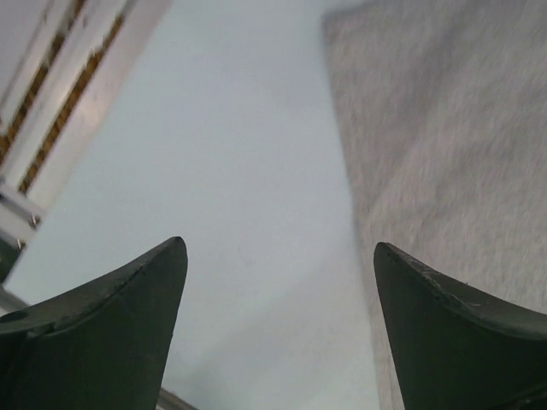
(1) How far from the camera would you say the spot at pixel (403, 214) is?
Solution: It's 234 millimetres away.
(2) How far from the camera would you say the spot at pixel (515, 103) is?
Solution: It's 201 millimetres away.
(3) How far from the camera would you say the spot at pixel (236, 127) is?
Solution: It's 224 millimetres away.
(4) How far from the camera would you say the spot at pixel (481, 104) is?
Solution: It's 203 millimetres away.
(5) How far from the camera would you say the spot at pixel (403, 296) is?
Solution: It's 111 millimetres away.
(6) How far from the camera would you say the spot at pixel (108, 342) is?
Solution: It's 86 millimetres away.
